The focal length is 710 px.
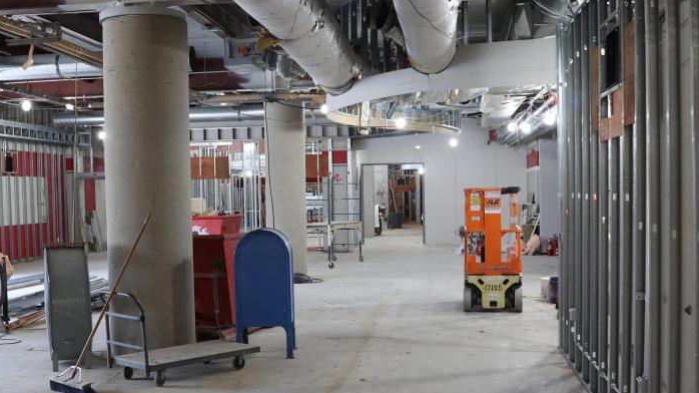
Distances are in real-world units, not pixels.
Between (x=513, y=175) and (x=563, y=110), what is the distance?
13.8 meters

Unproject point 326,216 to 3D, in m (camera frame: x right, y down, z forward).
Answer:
(-0.59, 0.49, 18.36)

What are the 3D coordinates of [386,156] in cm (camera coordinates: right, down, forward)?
(114, -125, 2229)

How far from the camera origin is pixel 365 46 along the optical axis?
30.8 ft

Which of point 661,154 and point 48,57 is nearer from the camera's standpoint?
point 661,154

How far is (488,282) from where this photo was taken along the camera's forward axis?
998 cm

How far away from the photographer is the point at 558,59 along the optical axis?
7.41 m

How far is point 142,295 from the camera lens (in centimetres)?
732

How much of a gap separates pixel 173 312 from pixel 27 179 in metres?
13.0

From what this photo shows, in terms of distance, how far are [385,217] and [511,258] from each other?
17.4 m

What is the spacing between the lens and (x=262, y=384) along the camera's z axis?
661 centimetres

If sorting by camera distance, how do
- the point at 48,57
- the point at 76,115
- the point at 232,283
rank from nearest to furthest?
1. the point at 232,283
2. the point at 48,57
3. the point at 76,115

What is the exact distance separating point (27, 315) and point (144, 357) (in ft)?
13.4

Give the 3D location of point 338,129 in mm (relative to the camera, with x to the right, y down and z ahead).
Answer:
(-324, -2019, 21418)

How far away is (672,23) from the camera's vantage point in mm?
3878

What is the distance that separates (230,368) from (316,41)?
3.33m

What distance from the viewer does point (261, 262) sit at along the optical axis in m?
7.65

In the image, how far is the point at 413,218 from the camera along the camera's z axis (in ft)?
111

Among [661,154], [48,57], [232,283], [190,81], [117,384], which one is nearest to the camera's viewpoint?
[661,154]

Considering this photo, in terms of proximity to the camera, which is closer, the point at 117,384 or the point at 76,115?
the point at 117,384

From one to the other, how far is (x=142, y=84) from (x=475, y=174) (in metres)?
14.7

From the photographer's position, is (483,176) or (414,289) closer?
(414,289)

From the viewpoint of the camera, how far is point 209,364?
735cm
